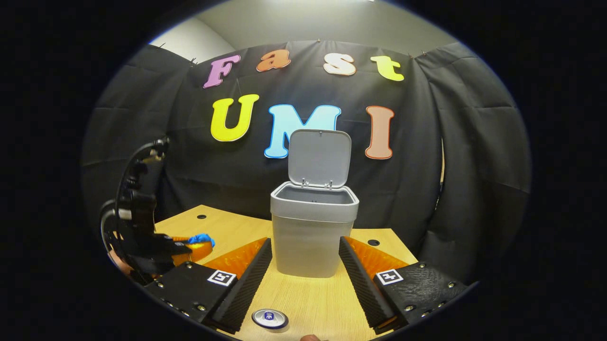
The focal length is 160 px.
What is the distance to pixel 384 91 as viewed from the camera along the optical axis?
60.4 centimetres

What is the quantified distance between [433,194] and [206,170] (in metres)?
1.298

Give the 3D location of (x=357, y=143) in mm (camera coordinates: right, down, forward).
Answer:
(243, -166, 663)

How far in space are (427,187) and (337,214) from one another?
655 mm

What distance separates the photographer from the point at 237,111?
68.9 centimetres

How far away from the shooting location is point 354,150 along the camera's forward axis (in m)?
0.672

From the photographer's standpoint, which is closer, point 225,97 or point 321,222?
point 321,222

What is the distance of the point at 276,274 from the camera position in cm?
35.1

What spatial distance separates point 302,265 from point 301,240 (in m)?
0.108

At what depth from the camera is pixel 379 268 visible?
79 millimetres

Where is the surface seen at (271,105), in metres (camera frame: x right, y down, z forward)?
(-0.172, -0.399, 0.674)

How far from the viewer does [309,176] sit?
1.600 feet

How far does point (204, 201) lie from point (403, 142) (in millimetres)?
1212

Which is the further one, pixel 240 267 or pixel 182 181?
pixel 182 181

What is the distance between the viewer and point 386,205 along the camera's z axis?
27.67 inches

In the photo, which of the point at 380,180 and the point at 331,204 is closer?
the point at 331,204

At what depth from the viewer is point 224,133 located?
704 millimetres
